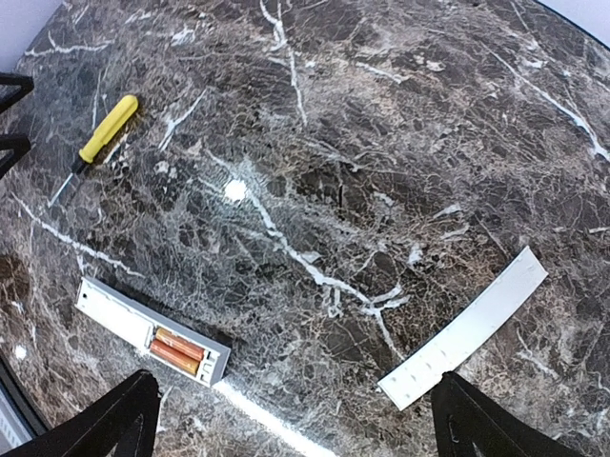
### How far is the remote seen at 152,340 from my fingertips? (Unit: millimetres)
Distance from the claw tips to the remote seen at 152,340 is estimated at 176 mm.

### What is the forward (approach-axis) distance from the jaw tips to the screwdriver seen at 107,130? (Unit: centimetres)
Along where the gripper points, the separation between its tips and the screwdriver seen at 107,130 is 23.4 cm.

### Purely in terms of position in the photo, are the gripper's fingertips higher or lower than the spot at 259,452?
In the photo, the gripper's fingertips appear higher than the spot at 259,452.

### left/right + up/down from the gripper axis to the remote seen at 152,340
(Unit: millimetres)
The in-plane displacement from the gripper axis to the remote seen at 152,340 amounts to 111 mm to the left and 88 mm down.

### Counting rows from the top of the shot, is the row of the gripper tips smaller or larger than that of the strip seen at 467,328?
The row number is larger for the gripper tips.

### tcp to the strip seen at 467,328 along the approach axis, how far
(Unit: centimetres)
Depth-wise, along the approach, the strip seen at 467,328 lies in front of the fingers by 9.0 cm.

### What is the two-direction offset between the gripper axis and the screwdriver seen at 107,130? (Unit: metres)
The sideways and vertical offset from the gripper's axis to the screwdriver seen at 107,130 is 0.191 m to the left and 0.055 m up.

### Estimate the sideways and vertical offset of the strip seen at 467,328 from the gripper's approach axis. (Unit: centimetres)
In the end effector's frame, pointing the fingers straight at the strip seen at 467,328 calls for a shift of 12.1 cm to the right and 6.3 cm down.

